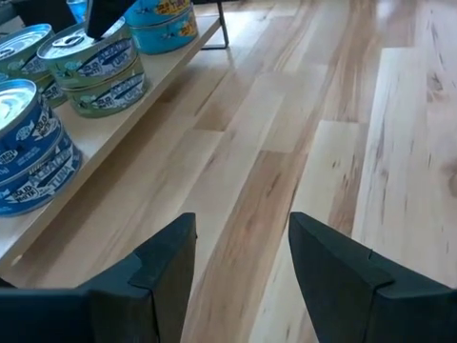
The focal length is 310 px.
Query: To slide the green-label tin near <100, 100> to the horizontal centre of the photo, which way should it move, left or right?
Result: right
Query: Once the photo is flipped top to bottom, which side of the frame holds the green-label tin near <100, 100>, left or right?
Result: left
